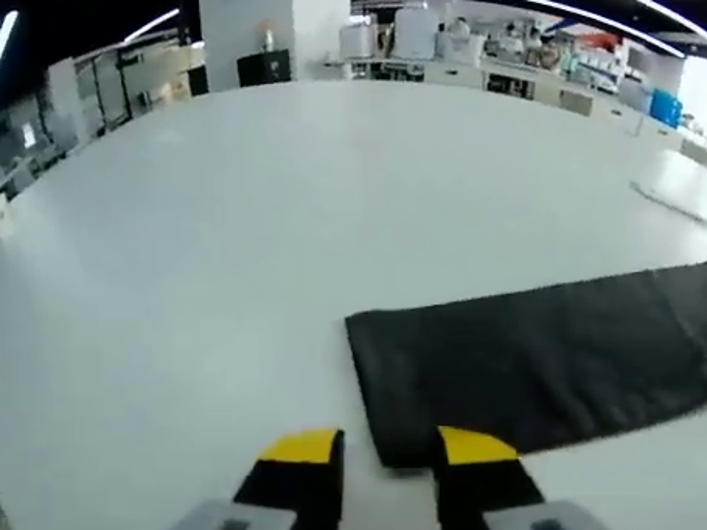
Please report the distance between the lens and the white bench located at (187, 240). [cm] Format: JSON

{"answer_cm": 26.7}

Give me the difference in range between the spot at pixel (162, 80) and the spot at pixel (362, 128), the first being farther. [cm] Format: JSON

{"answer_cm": 273.1}

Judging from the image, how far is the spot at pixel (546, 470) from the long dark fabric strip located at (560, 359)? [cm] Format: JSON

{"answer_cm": 6.5}

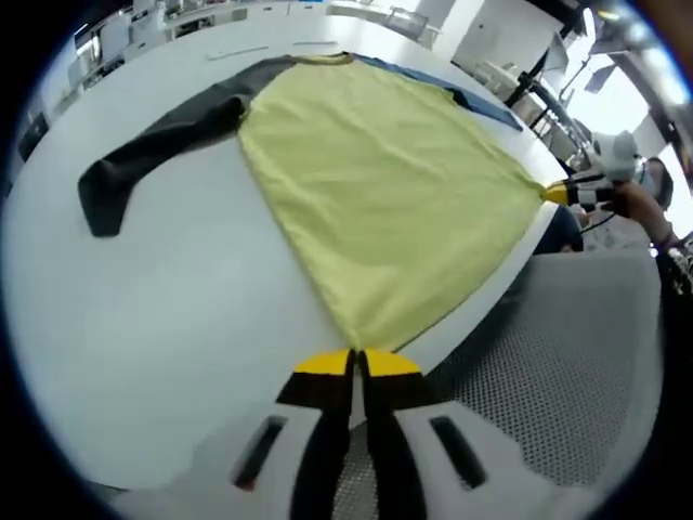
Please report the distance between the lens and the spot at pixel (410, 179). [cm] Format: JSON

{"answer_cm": 20.1}

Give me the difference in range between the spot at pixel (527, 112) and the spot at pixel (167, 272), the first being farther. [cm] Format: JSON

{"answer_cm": 129.9}

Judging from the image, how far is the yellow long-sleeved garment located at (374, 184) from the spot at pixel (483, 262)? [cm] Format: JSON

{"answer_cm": 12.0}

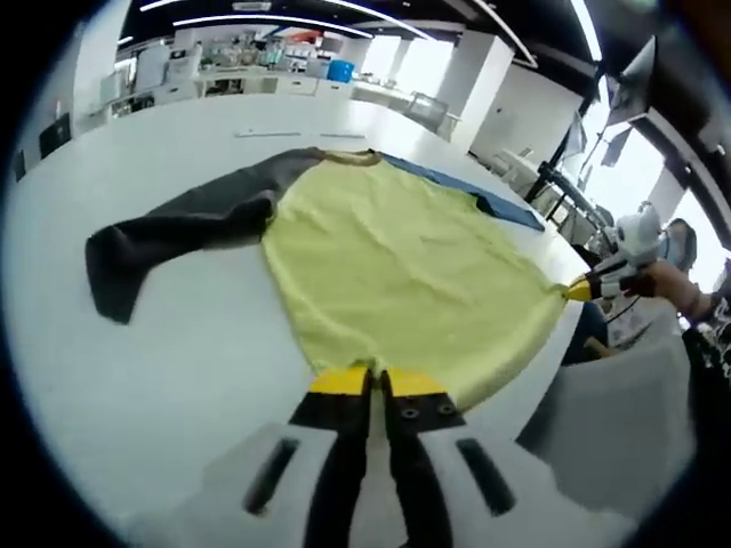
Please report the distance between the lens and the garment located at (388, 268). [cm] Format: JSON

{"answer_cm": 22.8}

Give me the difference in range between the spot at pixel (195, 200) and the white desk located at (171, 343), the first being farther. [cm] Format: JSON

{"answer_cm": 9.4}

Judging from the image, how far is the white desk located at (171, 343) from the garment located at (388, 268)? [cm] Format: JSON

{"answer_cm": 19.5}

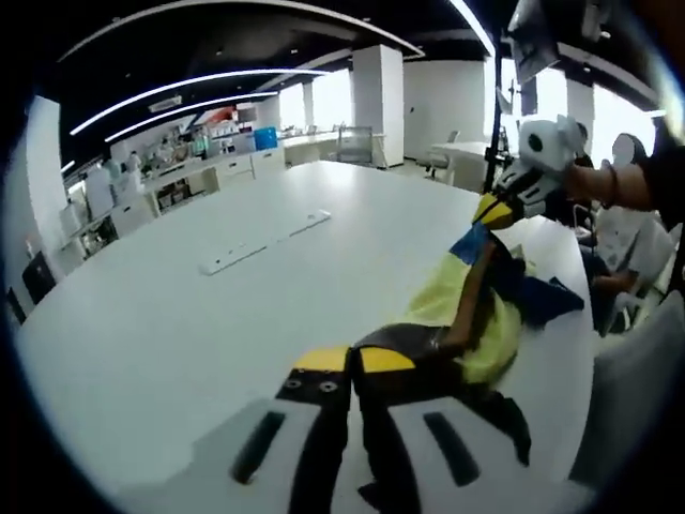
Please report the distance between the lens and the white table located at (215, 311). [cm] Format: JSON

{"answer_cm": 27.6}

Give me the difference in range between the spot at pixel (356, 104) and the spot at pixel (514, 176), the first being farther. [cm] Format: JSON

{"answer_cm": 373.2}

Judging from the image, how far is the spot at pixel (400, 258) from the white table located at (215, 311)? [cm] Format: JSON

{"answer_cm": 29.7}

